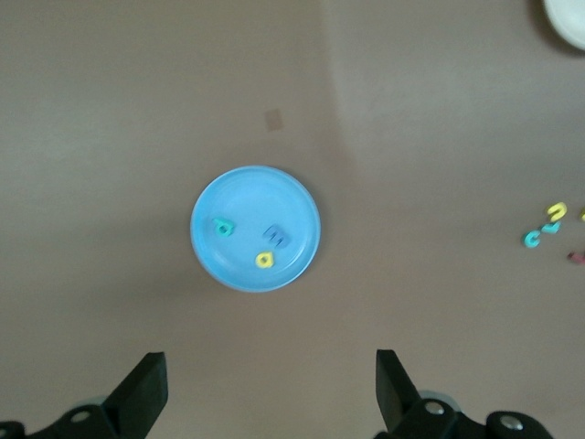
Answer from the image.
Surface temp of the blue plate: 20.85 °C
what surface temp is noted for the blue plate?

It's noted as 20.85 °C.

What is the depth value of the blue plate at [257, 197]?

roughly 55.8 centimetres

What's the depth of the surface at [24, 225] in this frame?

roughly 56.9 centimetres

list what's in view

blue plate, colorful toy letters, white rounded object, black gripper fingers

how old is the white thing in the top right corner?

Can't tell its age from a photo.

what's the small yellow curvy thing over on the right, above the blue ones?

a toy letter S

